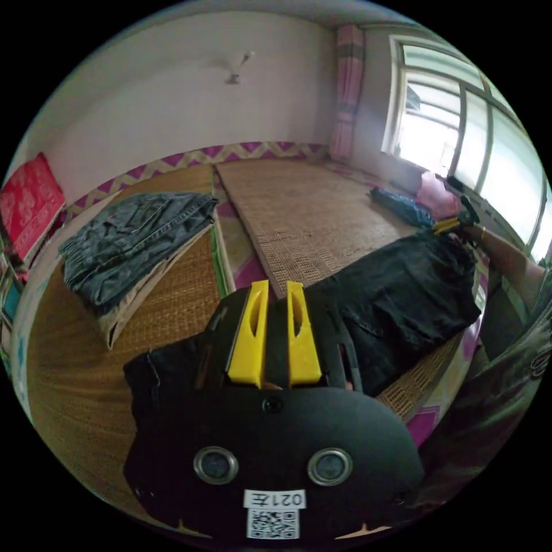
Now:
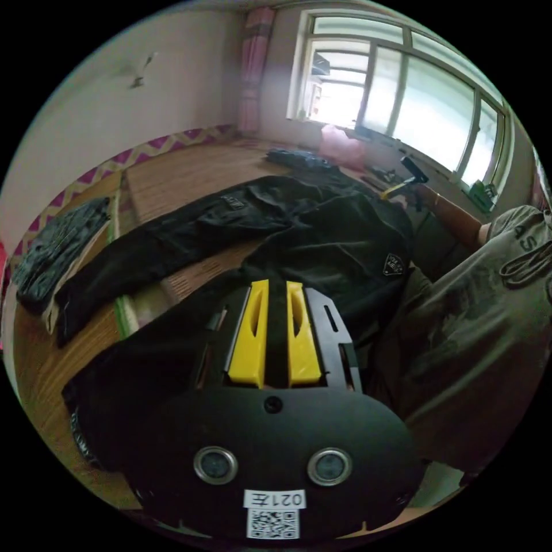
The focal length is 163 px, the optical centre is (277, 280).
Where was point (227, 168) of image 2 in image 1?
[338, 200]
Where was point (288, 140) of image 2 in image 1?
[379, 174]
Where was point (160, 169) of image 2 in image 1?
[259, 177]
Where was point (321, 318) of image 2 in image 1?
moved
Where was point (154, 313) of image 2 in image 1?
hidden
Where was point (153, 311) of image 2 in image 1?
hidden
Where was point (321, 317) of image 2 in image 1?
moved
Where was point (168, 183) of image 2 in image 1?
[278, 200]
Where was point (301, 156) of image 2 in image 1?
[410, 206]
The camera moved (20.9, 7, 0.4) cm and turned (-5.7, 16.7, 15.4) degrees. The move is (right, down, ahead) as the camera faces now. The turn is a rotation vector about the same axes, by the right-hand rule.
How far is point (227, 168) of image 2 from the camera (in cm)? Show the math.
In image 1: (338, 200)
Lens distortion: too large to triangulate
Estimated depth ≈ 64.3 cm
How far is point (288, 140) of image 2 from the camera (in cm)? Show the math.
In image 1: (379, 174)
Lens distortion: too large to triangulate
Estimated depth ≈ 133.5 cm
